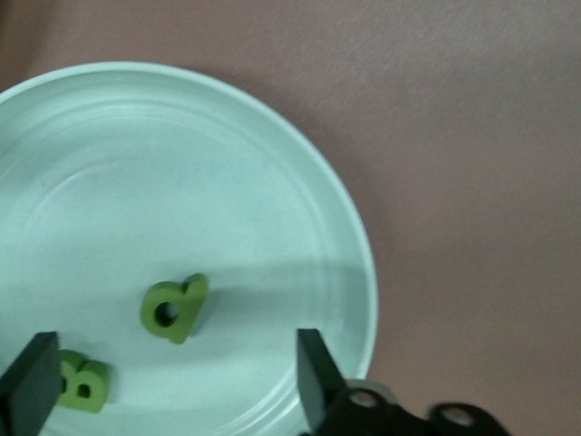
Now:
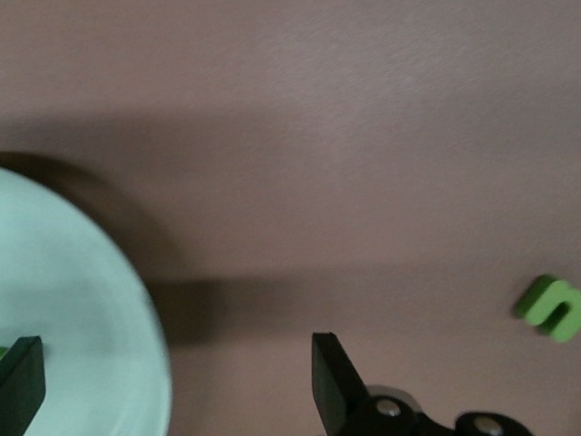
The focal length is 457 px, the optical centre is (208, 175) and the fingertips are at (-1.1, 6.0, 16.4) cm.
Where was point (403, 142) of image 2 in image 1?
out of view
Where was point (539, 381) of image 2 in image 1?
out of view
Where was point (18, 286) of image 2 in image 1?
[185, 212]
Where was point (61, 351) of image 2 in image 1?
[237, 289]
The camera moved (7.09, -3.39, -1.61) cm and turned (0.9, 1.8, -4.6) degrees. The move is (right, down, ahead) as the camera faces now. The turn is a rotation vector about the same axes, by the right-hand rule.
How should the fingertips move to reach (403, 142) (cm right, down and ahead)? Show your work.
In image 1: out of view, so can't triangulate
Depth ≈ 20.2 cm
Right of the camera = (x - centre x) * depth / focal length = (403 - 208) * 20.2 / 457 = 8.6 cm
Down from the camera = (y - centre y) * depth / focal length = (142 - 175) * 20.2 / 457 = -1.5 cm
From the fingertips = (right, down, depth) - fingertips = (8.6, -1.5, 20.2) - (-1.1, 6.0, 16.4) = (9.7, -7.5, 3.8) cm
Between the fingers? no
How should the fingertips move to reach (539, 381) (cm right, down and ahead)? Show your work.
In image 1: out of view, so can't triangulate
Depth ≈ 21.5 cm
Right of the camera ≈ 15.8 cm
Down from the camera ≈ 9.8 cm
From the fingertips = (right, down, depth) - fingertips = (15.8, 9.8, 21.5) - (-1.1, 6.0, 16.4) = (16.9, 3.8, 5.1) cm
Between the fingers? no
